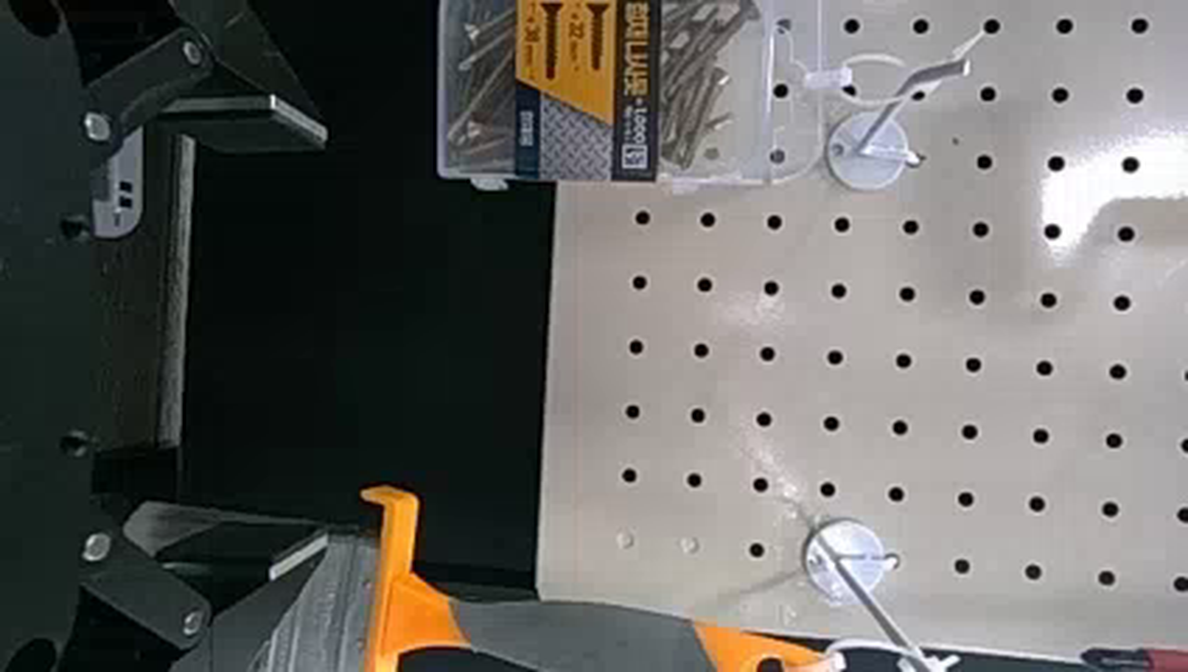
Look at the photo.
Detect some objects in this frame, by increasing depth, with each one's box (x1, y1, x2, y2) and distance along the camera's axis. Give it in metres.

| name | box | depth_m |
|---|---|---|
| orange gray handled tool | [361, 487, 832, 672] | 0.194 |
| white metal hook | [827, 31, 986, 190] | 0.259 |
| white pegboard | [541, 0, 1188, 658] | 0.260 |

